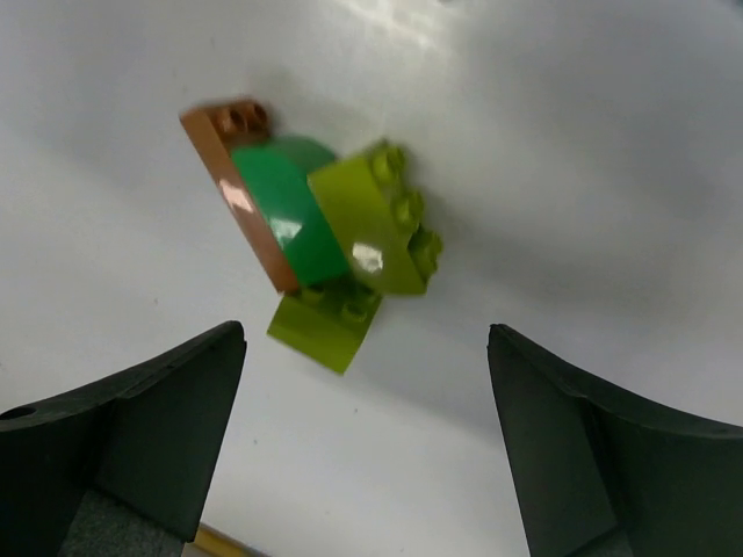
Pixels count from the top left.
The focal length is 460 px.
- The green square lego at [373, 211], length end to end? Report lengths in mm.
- ~44 mm
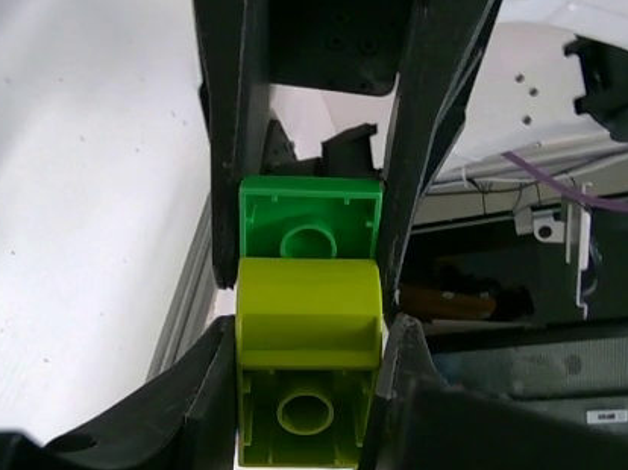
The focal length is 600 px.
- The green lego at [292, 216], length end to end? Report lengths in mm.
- ~31 mm
